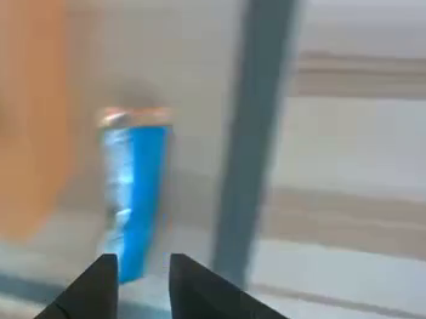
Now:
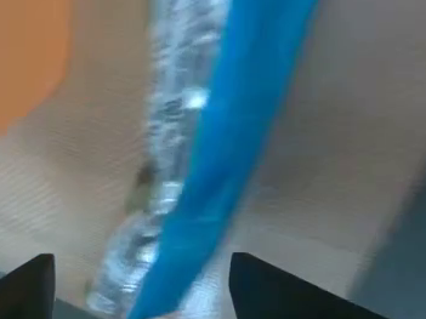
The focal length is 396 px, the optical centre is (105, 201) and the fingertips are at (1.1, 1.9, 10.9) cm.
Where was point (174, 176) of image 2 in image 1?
[125, 208]
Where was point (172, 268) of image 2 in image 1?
[133, 253]
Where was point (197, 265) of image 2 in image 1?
[143, 251]
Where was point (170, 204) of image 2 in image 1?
[126, 219]
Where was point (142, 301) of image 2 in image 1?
[119, 271]
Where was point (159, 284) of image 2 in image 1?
[129, 262]
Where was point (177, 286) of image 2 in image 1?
[137, 264]
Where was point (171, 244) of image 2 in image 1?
[130, 240]
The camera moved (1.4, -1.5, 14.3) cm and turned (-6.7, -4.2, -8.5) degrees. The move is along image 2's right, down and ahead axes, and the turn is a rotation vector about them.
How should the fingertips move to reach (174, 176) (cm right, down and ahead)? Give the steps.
Match in image 1: (125, 208)
Lens distortion: small
With the camera's turn undone = (125, 208) rotated by (6.7, 4.2, 8.5) degrees = (157, 167)
Parallax in x = 157 - 174 = -17 px
Pixels from centre = 157 - 105 = 52 px
Depth = (focal length · move right - pixels from centre · move ahead) / parallax = (396 · 1.4 - 52 · 14.3) / (-17) = (554.4 - 743.6) / (-17) = -189.2 / (-17) = 11.1 cm
Right of the camera = (x - centre x) · depth / focal length = (174 - 105) · 11.1 / 396 = 1.9 cm
Down from the camera = (y - centre y) · depth / focal length = (176 - 201) · 11.1 / 396 = -0.7 cm
Offset = (right, down, depth) - fingertips = (1.9, -0.7, 11.1) - (1.1, 1.9, 10.9) = (0.8, -2.6, 0.2) cm
Between the fingers? no
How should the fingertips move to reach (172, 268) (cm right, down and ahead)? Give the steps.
Match in image 1: (133, 253)
Lens distortion: small
With the camera's turn undone = (133, 253) rotated by (6.7, 4.2, 8.5) degrees = (157, 212)
Parallax in y = 212 - 268 = -56 px
Pixels from centre = 212 - 201 = 11 px
Depth = (focal length · move down - pixels from centre · move ahead) / parallax = (396 · (-1.5) - 11 · 14.3) / (-56) = (-594 - 157.3) / (-56) = -751.3 / (-56) = 13.4 cm
Right of the camera = (x - centre x) · depth / focal length = (172 - 105) · 13.4 / 396 = 2.3 cm
Down from the camera = (y - centre y) · depth / focal length = (268 - 201) · 13.4 / 396 = 2.3 cm
Offset = (right, down, depth) - fingertips = (2.3, 2.3, 13.4) - (1.1, 1.9, 10.9) = (1.2, 0.4, 2.5) cm
Between the fingers? no
